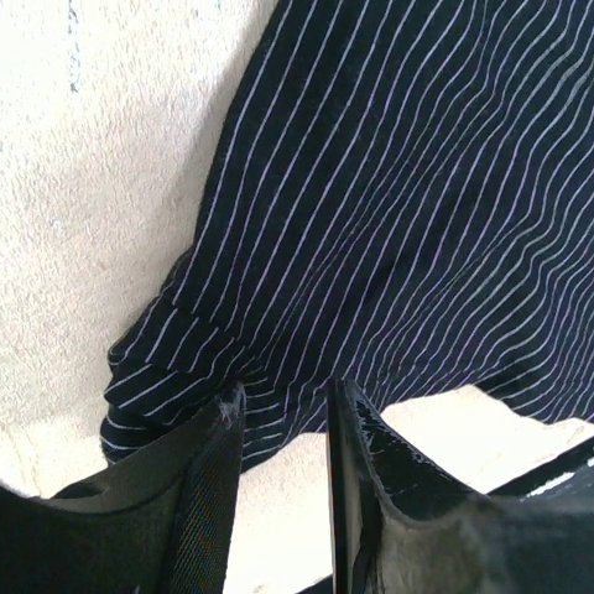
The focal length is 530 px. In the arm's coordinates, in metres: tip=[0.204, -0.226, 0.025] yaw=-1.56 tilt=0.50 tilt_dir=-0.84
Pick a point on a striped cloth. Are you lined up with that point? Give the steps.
Striped cloth: at (493, 155)
Spot straight below the gripper: (284, 370)
Gap right in the image ≈ 0.063 m
Gap up in the image ≈ 0.058 m
Image right, in the arm's axes = (cos(yaw), sin(yaw)) = (cos(-1.56), sin(-1.56)) = (0.011, -1.000)
Image up, in the arm's axes = (-sin(yaw), cos(yaw)) = (1.000, 0.011)
Move = gap right · image right + gap up · image up = 0.063 · (0.011, -1.000) + 0.058 · (1.000, 0.011) = (0.059, -0.062) m
New position = tip + move = (0.204, -0.226) + (0.059, -0.062) = (0.263, -0.288) m
Length of the move = √(0.059² + (-0.062)²) = 0.086 m
Lined up (within 0.02 m)? 0.086 ≥ 0.02, so no
